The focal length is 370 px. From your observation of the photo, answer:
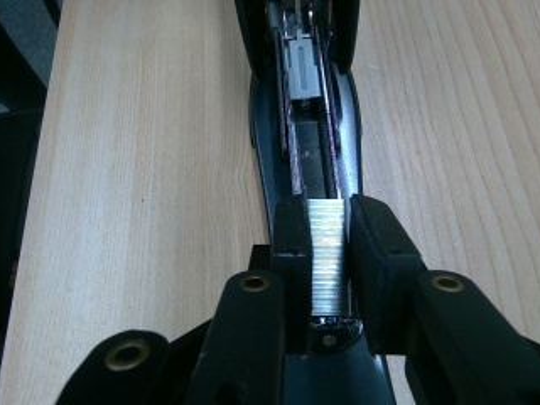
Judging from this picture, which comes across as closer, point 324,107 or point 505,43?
point 324,107

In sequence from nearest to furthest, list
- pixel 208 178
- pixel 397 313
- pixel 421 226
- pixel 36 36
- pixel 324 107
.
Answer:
1. pixel 397 313
2. pixel 324 107
3. pixel 421 226
4. pixel 208 178
5. pixel 36 36

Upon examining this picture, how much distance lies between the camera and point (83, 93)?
20.9cm

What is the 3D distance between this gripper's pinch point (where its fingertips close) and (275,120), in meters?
0.07

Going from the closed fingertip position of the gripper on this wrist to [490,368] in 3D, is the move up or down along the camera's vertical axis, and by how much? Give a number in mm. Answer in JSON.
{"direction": "down", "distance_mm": 17}

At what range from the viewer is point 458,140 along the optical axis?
0.17m

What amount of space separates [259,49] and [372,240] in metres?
0.11

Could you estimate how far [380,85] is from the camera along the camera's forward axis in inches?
7.51

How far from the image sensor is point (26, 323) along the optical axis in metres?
0.17

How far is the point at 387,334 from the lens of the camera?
0.08 meters

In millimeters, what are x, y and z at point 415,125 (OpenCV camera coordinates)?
(74, -39, 180)

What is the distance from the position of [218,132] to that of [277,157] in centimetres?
4.5

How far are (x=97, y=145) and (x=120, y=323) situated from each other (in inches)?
3.60

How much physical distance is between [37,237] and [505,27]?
0.877ft

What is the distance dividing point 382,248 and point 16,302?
0.17m

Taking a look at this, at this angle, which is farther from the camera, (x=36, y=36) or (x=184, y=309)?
(x=36, y=36)

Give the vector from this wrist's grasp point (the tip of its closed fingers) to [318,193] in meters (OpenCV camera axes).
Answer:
(0.001, -0.010, 0.026)

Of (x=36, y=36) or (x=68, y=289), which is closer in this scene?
(x=68, y=289)

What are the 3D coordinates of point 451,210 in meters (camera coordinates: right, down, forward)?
(0.084, 0.004, 0.163)

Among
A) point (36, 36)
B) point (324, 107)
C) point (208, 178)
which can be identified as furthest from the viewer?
point (36, 36)

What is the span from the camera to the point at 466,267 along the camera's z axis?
154mm

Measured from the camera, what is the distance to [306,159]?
0.466 feet

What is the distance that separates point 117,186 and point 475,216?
0.564 feet

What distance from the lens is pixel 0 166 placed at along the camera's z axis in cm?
28.9

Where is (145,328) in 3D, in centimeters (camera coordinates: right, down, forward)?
(-5.3, 5.4, 16.2)

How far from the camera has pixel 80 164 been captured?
0.636ft

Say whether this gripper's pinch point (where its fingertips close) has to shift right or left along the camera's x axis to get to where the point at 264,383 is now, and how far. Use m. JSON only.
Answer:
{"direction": "left", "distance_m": 0.018}
